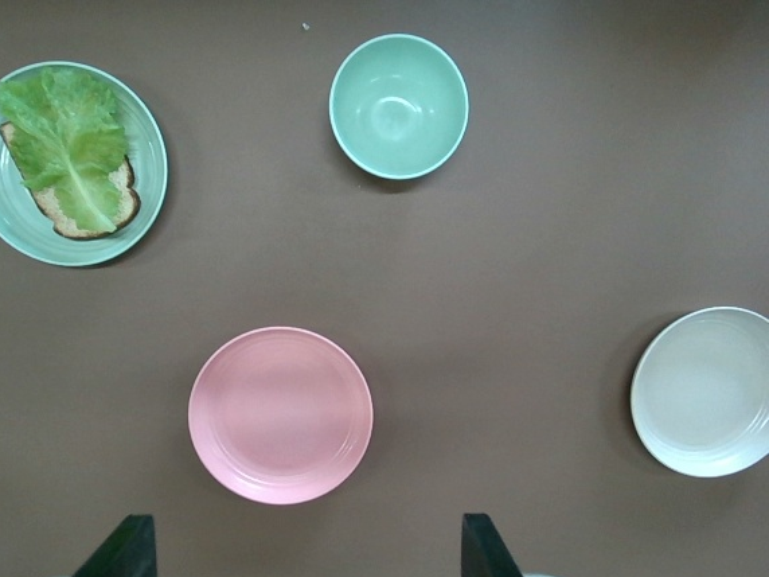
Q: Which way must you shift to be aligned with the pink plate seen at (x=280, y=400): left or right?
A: Left.
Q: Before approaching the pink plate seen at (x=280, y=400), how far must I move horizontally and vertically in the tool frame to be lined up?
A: Left by 6.1 cm / down by 5.5 cm.
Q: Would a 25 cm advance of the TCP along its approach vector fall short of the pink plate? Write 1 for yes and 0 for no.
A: 1
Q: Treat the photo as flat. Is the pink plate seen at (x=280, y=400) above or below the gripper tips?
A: Above.
